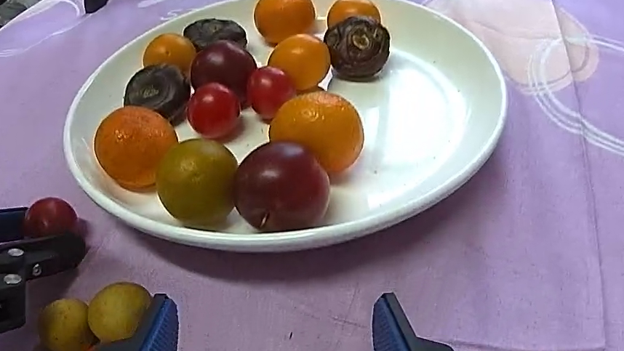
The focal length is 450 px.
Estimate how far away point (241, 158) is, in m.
0.240
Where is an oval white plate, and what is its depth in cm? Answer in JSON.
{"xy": [433, 110], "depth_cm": 24.8}
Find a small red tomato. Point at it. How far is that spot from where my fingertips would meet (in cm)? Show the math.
Where the fingertips would meet: pixel (280, 314), depth ≈ 12.9 cm
Small red tomato: pixel (215, 110), depth ≈ 23.6 cm
Forward = object depth − fingertip depth = 23.6 − 12.9 = 10.7 cm
Right of the fingertips ≈ -3.4 cm
Down from the fingertips ≈ -7.9 cm
Total distance = √(forward² + right² + down²) = √(10.7² + (-3.4)² + (-7.9)²) = 13.7 cm
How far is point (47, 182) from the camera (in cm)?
25.8
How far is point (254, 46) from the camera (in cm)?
32.5
